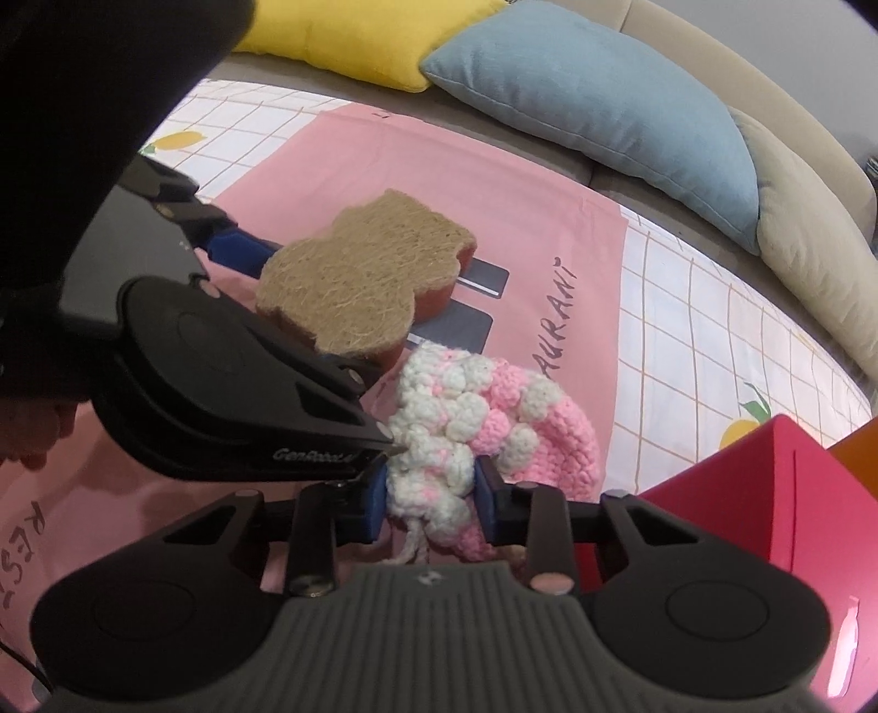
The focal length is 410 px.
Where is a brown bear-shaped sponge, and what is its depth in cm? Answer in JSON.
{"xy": [352, 288], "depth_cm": 18.1}
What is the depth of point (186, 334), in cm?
7.4
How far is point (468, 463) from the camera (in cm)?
13.3
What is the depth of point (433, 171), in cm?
30.3
